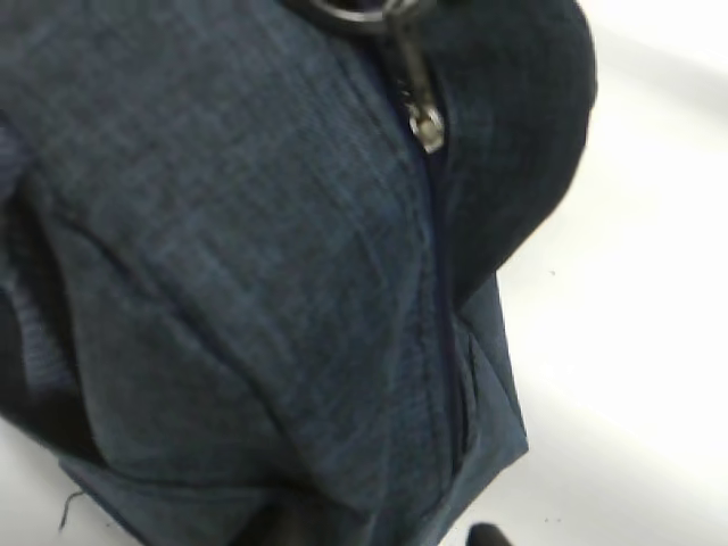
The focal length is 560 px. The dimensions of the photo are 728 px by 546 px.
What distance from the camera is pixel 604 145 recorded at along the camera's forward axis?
355 mm

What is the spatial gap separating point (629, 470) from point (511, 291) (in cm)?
10.1

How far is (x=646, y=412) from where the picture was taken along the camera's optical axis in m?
0.28

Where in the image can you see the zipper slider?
(427,126)

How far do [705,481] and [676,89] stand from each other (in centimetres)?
25.6

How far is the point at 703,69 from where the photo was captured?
1.300 ft

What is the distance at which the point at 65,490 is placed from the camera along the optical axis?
0.783 feet

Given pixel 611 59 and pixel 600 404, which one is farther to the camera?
pixel 611 59

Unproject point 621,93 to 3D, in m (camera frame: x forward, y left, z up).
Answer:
(0.377, -0.171, 0.110)

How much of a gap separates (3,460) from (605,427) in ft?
0.91

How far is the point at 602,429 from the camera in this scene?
0.901 ft

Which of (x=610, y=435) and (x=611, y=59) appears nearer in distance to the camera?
(x=610, y=435)

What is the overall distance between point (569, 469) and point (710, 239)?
0.17 meters

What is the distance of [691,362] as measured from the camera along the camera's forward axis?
29.7 centimetres

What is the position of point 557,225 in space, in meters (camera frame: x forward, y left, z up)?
(0.322, -0.110, 0.019)

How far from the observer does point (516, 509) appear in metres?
0.25

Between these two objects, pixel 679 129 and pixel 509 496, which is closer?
pixel 509 496

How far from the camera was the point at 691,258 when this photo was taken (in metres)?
0.33
